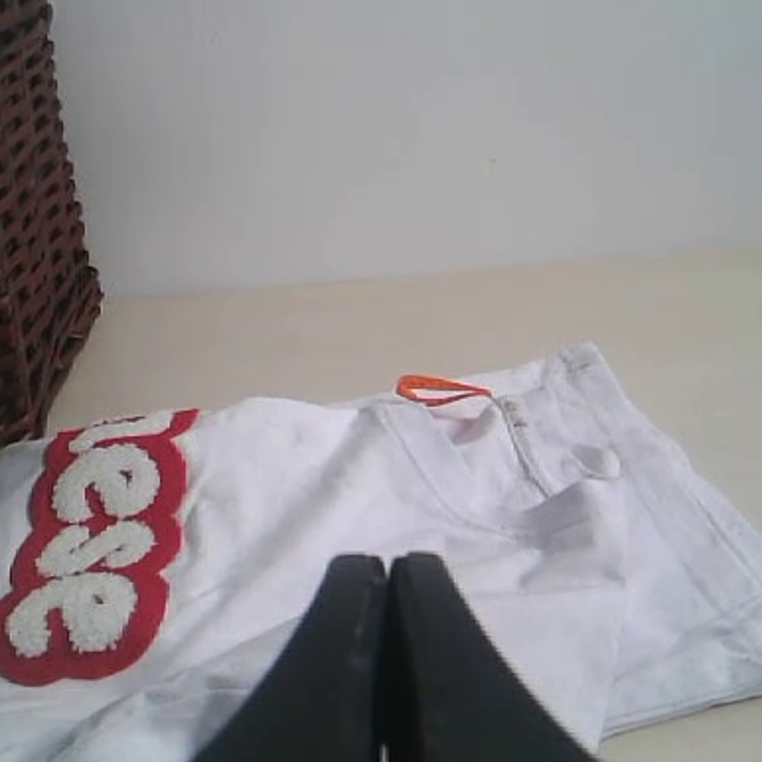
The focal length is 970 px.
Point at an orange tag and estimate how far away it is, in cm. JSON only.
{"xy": [413, 387], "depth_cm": 54.5}
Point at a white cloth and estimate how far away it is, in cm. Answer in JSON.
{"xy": [624, 589], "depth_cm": 39.9}
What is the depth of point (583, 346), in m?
0.577
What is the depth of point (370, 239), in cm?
69.8
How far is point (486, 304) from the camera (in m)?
0.657
